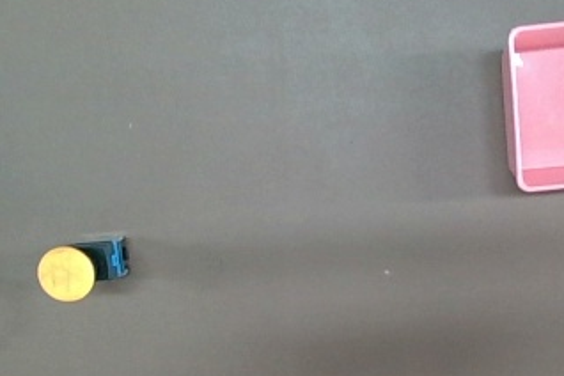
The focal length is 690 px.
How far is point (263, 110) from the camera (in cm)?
52.9
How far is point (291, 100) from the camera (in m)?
0.528
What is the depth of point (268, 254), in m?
0.551
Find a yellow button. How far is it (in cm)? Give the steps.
Pixel: (66, 270)
Endpoints: (38, 274), (94, 274)
Apparent span = 94 - 38 = 56 px
Actual span ~ 3.9 cm
Depth = focal length * actual span / apparent span = 690 * 3.9 / 56 = 48.1 cm
